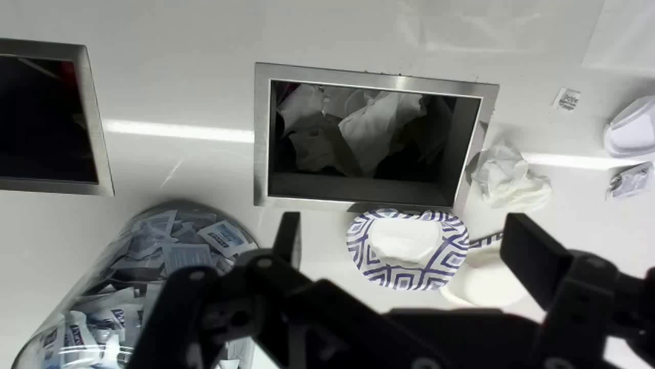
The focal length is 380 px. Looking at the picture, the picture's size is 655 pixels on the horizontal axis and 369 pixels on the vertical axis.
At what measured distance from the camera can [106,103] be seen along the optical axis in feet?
1.452

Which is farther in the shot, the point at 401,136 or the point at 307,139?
the point at 401,136

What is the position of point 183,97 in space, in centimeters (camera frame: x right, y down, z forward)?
(-17.3, -10.4, 44.3)

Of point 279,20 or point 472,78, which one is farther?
point 472,78

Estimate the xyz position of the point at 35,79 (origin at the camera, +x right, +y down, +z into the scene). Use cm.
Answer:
(-33.6, -12.1, 42.9)

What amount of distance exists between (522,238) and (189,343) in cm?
12.2

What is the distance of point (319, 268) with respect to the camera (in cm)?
57.4

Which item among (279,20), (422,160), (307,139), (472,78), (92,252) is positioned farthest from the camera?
(422,160)

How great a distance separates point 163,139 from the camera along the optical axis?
1.530ft

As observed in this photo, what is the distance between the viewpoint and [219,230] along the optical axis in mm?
478

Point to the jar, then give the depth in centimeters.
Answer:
[94, 297], 34.4 centimeters

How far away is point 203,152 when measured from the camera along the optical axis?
1.561 feet

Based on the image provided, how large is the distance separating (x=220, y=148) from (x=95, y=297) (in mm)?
213

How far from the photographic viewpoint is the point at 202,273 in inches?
4.22

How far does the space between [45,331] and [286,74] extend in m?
0.337

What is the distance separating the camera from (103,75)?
0.428 m

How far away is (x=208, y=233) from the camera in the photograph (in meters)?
0.461

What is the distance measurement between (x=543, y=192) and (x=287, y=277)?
0.487 meters
